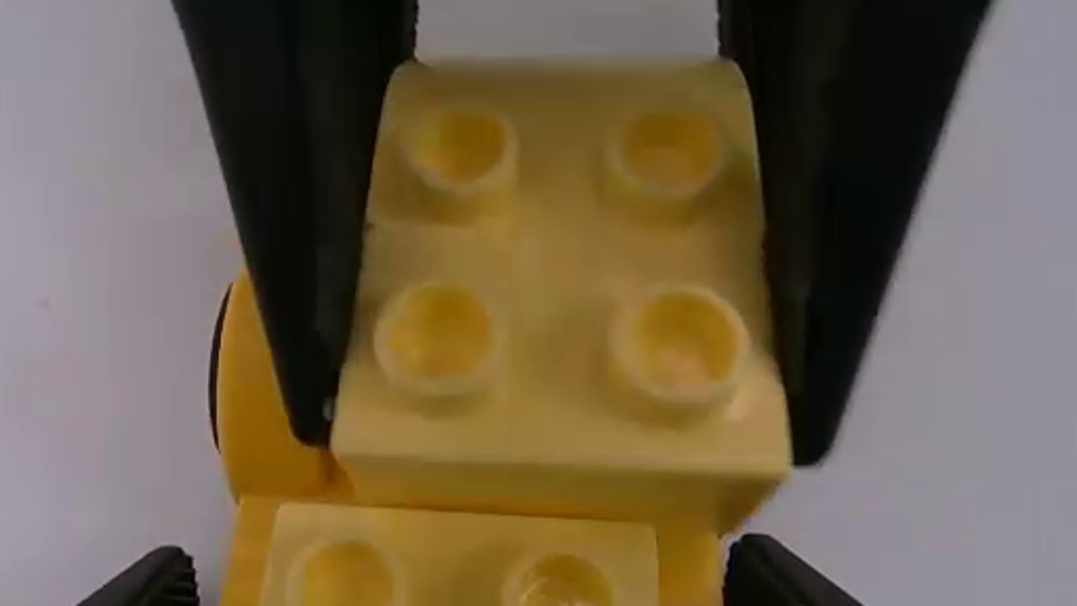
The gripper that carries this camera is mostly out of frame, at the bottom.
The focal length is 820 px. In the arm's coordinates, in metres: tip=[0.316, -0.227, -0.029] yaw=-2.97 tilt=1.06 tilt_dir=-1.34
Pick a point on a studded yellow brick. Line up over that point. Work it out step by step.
Studded yellow brick: pixel (560, 283)
Going straight down, the gripper lands at: (461, 588)
Gap right in the image ≈ 0.012 m
Gap up in the image ≈ 0.011 m
Image right, in the arm's axes = (cos(yaw), sin(yaw)) = (cos(-2.97), sin(-2.97)) = (-0.985, -0.171)
Image up, in the arm's axes = (-sin(yaw), cos(yaw)) = (0.171, -0.985)
Move = gap right × image right + gap up × image up = 0.012 × (-0.985, -0.171) + 0.011 × (0.171, -0.985) = (-0.010, -0.013) m
Target = tip + move = (0.316, -0.227) + (-0.010, -0.013) = (0.306, -0.240) m
Length of the move = √((-0.010)² + (-0.013)²) = 0.016 m
Already lined up (within 0.02 m)? 0.016 < 0.02, so yes
